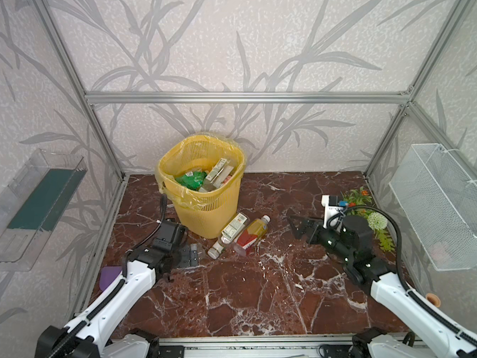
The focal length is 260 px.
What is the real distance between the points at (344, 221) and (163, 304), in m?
0.62
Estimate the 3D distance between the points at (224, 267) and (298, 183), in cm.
52.8
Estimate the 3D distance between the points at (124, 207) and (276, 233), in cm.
65.1
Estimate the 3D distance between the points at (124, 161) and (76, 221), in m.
0.37
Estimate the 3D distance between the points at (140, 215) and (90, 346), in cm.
72.2
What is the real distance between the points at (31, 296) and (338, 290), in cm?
93.9
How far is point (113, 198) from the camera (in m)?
1.20
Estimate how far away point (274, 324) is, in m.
0.82
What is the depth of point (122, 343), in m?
0.59
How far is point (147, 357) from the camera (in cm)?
64.8
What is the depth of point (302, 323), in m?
0.82
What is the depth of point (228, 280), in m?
0.91
